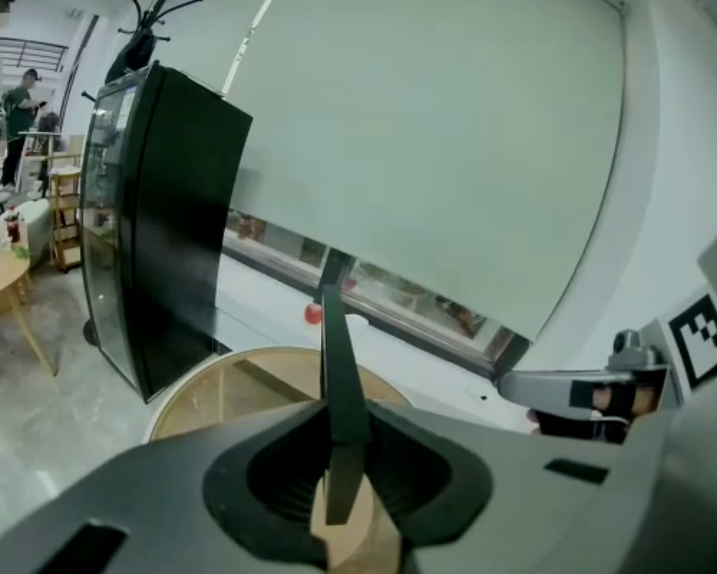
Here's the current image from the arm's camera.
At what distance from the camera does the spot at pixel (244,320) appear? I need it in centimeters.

Depth: 80.4 cm.

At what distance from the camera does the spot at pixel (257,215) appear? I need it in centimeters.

Depth: 88.5 cm.

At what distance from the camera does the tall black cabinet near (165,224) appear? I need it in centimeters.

Depth: 46.2 cm.

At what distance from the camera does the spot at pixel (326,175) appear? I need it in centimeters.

Depth: 77.7 cm.

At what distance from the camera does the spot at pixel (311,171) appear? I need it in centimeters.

Depth: 78.4 cm.

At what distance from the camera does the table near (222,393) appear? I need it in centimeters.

Depth: 46.9 cm.

